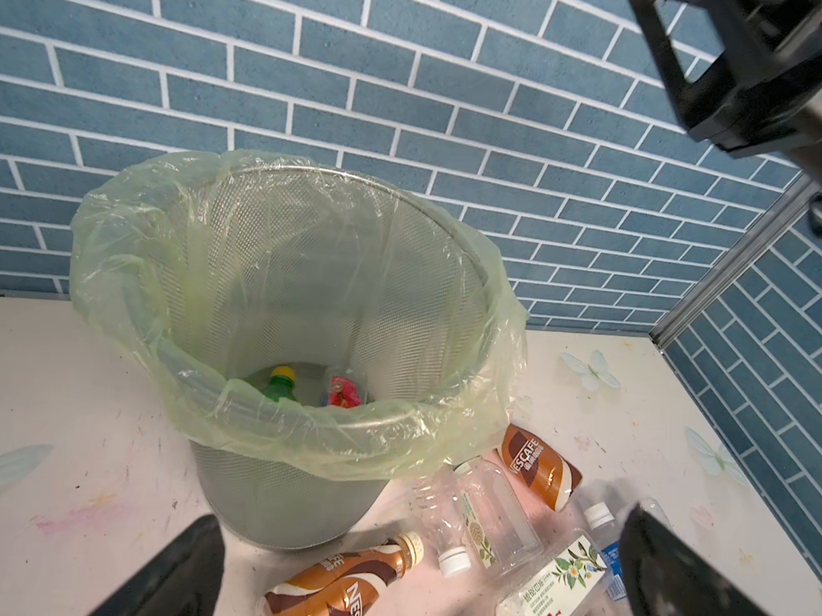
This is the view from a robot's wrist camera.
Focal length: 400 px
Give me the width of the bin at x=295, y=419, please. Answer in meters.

approx. 0.269 m

